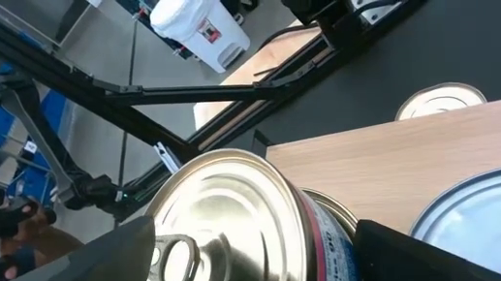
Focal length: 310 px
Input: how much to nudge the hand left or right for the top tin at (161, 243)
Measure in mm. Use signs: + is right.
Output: -34
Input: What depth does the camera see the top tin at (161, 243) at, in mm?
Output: 110
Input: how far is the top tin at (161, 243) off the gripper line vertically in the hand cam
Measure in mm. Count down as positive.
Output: 5
